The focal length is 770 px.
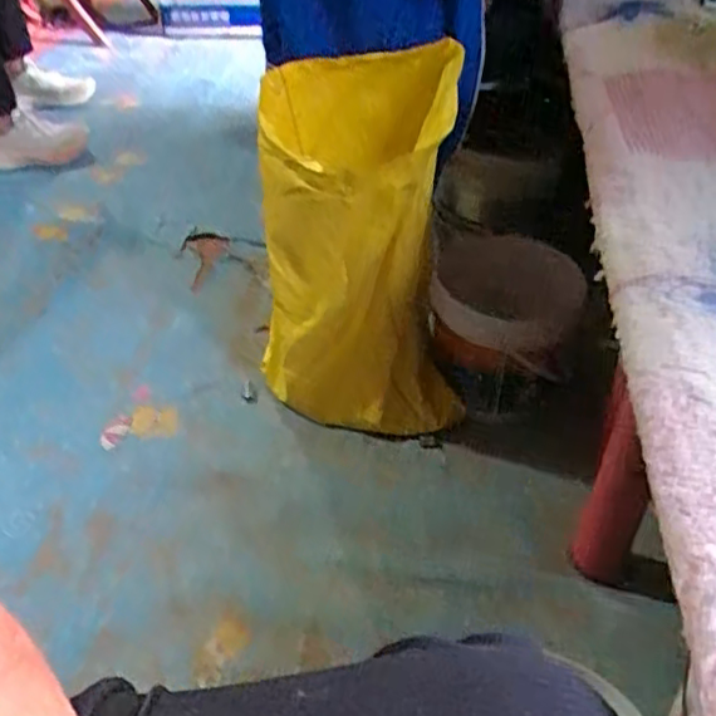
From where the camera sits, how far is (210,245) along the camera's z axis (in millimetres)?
1325

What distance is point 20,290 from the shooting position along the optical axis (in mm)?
1300

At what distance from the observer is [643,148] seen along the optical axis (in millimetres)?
623

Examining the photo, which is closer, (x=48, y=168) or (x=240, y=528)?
(x=240, y=528)

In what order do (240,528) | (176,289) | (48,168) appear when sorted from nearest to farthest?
(240,528) → (176,289) → (48,168)

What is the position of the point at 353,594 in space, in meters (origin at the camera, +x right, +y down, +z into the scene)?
(-0.005, 0.274, 0.887)

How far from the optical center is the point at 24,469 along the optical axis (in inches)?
40.36

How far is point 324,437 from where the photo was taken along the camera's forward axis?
1029 millimetres

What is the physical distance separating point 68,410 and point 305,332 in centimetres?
36.0

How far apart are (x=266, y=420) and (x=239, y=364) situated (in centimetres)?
10.5

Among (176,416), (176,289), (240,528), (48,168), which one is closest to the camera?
(240,528)

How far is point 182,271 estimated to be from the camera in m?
1.307

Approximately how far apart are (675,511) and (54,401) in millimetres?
931

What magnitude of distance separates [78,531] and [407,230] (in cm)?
55.5

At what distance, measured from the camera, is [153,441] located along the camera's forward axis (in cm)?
101.0

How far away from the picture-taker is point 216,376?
1102 millimetres

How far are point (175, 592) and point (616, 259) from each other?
612 millimetres

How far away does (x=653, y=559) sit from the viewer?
89.4cm

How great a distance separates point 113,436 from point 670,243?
76.7 cm

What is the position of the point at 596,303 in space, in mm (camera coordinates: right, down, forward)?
(276, -63, 889)

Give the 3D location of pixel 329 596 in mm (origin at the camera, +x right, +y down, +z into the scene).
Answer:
(-33, 275, 884)

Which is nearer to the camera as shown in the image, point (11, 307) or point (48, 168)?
point (11, 307)

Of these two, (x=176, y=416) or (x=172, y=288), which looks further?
(x=172, y=288)
